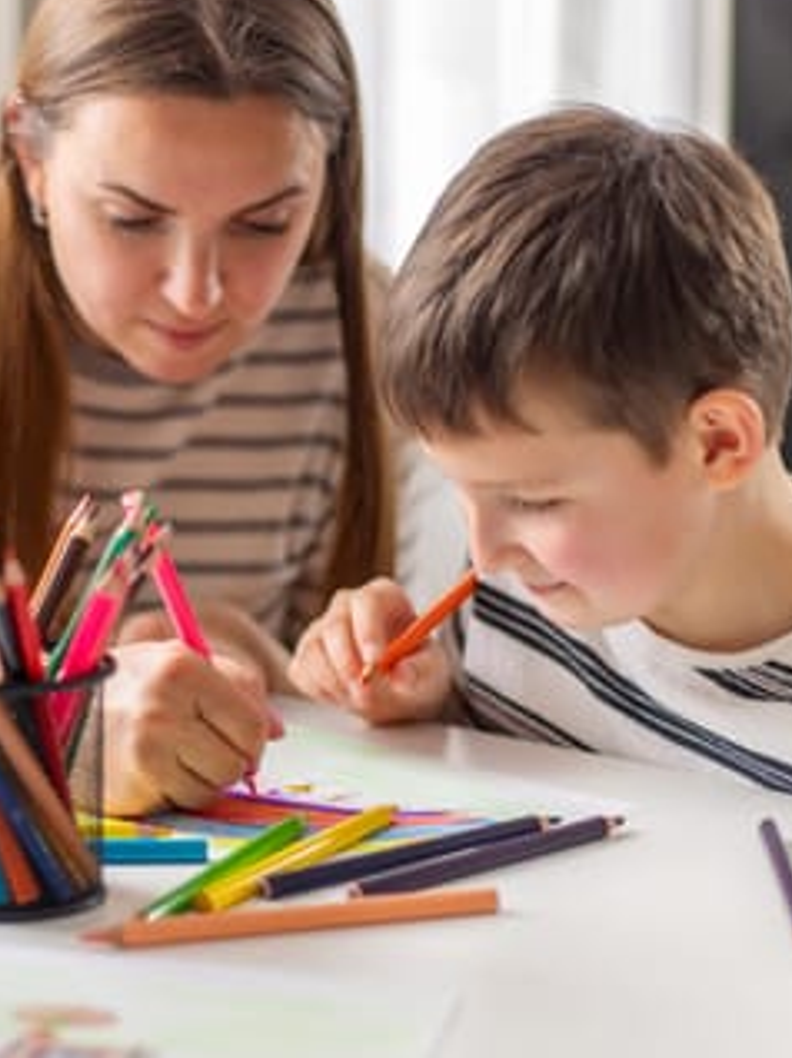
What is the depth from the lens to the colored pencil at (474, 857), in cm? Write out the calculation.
Opposite edges: (356, 895), (623, 820)
Real size across the line of sight: about 11.2 cm
Size in pixels = sqrt((623 - 356)^2 + (895 - 820)^2) = 277 px
Focal length: about 2290 px
Distance = focal length * real size / size in pixels = 2290 * 11.2 / 277 = 92.6 cm
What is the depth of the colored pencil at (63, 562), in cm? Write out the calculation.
Opposite edges: (90, 497), (38, 631)
Real size across the line of sight: about 5.8 cm
Size in pixels = sqrt((90 - 38)^2 + (631 - 497)^2) = 144 px
Distance = focal length * real size / size in pixels = 2290 * 5.8 / 144 = 92.2 cm
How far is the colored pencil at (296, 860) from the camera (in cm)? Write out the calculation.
Opposite edges: (195, 910), (396, 809)
Real size across the line of sight: about 9.1 cm
Size in pixels = sqrt((396 - 195)^2 + (910 - 809)^2) = 225 px
Distance = focal length * real size / size in pixels = 2290 * 9.1 / 225 = 92.6 cm
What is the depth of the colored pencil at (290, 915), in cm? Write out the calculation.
Opposite edges: (85, 938), (499, 899)
Real size across the line of sight: about 15.6 cm
Size in pixels = sqrt((499 - 85)^2 + (938 - 899)^2) = 416 px
Distance = focal length * real size / size in pixels = 2290 * 15.6 / 416 = 85.9 cm
